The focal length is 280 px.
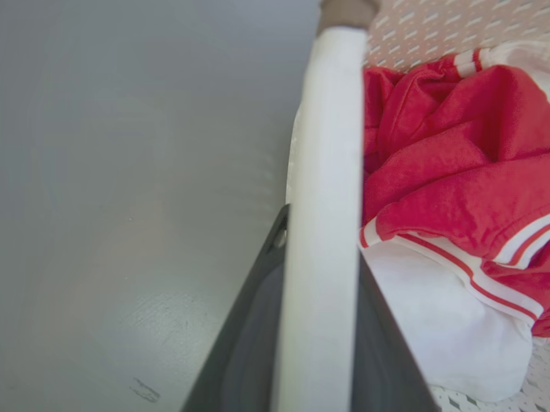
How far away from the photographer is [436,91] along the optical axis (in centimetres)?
15.6

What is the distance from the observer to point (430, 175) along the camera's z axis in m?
0.15

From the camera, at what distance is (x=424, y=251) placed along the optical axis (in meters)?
0.15

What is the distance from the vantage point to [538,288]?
0.14 metres

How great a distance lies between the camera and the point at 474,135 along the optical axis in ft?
0.46

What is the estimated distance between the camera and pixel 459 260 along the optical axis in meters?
0.15

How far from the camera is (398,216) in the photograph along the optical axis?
5.63 inches

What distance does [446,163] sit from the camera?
144mm
